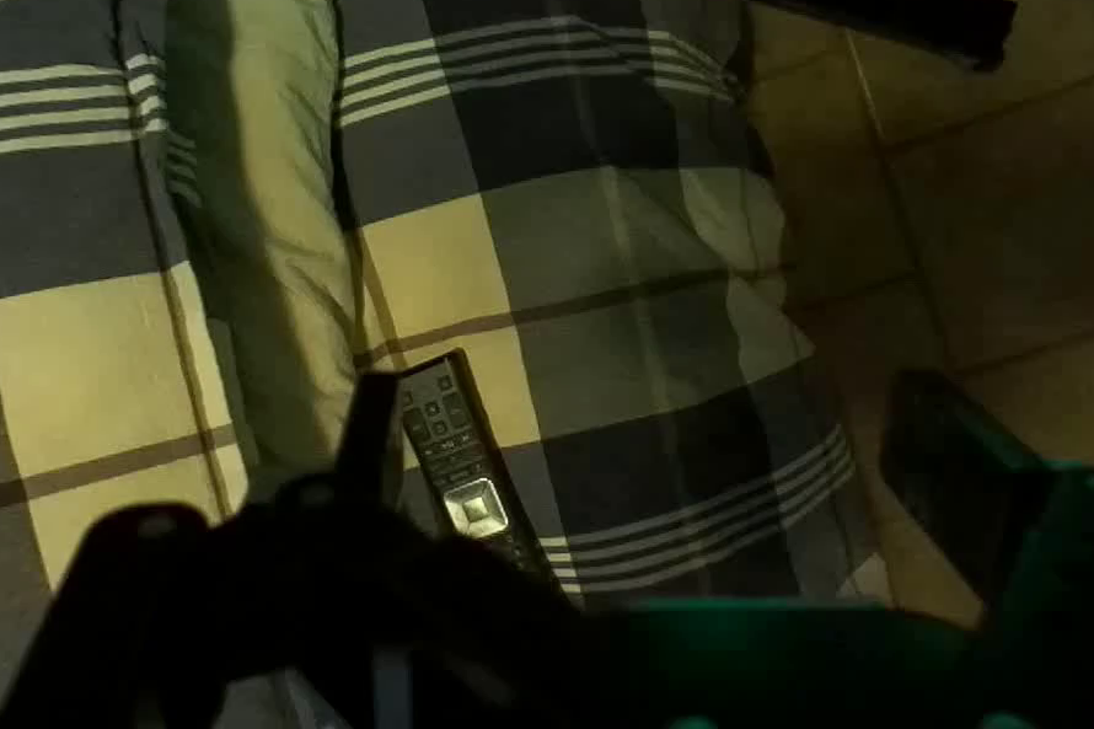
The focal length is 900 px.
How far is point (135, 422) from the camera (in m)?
0.376
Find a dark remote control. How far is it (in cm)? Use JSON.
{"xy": [436, 405], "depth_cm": 54.2}
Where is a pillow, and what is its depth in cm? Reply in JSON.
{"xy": [251, 23], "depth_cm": 49.4}
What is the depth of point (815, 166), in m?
1.149
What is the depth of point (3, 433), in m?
0.360
